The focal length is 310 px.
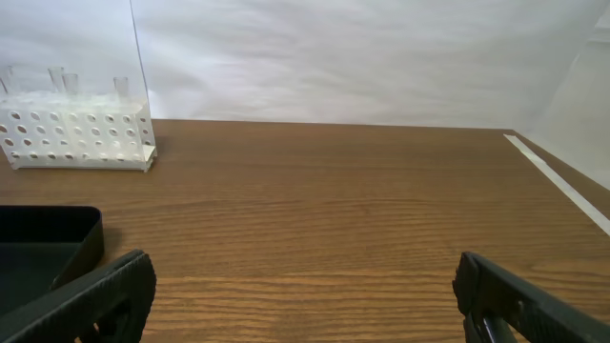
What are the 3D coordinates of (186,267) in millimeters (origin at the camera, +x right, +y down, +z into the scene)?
(-118, 92, 307)

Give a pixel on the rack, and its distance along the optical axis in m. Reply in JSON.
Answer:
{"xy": [79, 131], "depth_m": 0.413}

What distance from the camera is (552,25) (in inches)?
22.77

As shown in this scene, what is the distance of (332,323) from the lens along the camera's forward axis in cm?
26.9

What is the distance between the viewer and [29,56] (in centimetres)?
51.5

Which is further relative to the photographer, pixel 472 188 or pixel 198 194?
pixel 472 188

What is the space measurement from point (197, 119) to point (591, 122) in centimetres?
76.1

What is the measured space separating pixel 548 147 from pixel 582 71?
158 mm

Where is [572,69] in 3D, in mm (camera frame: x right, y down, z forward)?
(544, -216, 630)

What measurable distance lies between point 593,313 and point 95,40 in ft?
2.46

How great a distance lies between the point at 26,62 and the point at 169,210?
1.337 ft

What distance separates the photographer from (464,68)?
1.989ft

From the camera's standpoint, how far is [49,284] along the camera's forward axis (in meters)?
0.28

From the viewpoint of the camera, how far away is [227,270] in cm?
30.8

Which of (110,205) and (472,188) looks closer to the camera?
(110,205)

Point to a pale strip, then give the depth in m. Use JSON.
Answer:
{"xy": [558, 181], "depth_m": 0.509}

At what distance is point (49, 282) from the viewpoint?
10.98 inches

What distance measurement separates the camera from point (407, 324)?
27.3 centimetres

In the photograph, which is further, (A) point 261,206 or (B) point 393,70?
(B) point 393,70
